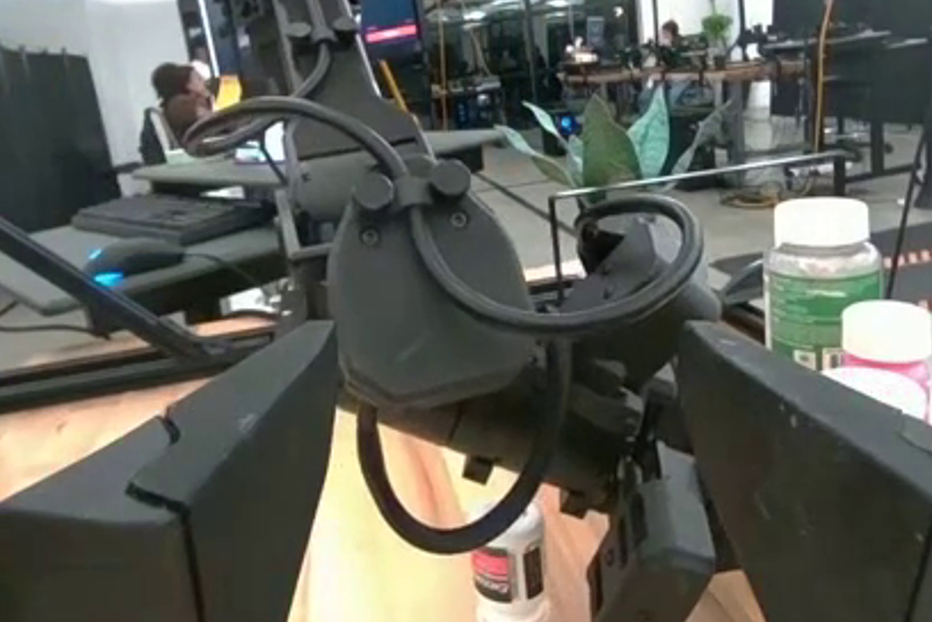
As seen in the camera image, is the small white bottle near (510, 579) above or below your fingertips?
Below
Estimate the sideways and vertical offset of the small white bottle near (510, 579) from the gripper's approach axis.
Right: 1.7 cm / down: 20.4 cm
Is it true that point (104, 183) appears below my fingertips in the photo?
No
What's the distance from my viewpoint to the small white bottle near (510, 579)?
32.1 cm
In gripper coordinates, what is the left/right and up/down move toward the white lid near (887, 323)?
Right: 19.9 cm / down: 11.3 cm
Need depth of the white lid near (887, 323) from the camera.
35.0 cm
